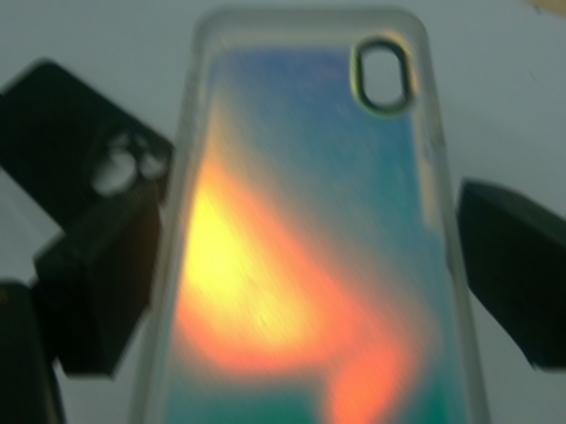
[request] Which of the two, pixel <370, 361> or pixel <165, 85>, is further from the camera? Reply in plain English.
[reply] That would be pixel <165, 85>.
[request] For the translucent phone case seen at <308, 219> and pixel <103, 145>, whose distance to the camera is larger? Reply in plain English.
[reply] My answer is pixel <103, 145>.
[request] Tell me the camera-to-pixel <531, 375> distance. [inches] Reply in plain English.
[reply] It's roughly 6.1 inches from the lens.
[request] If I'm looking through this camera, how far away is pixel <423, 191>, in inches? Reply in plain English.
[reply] It's 3.5 inches away.
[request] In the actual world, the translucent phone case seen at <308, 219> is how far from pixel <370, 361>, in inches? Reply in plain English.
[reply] Close to 1.2 inches.
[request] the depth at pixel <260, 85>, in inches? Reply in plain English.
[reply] Maybe 4.1 inches.
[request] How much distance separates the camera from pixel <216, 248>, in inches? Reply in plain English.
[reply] About 3.3 inches.
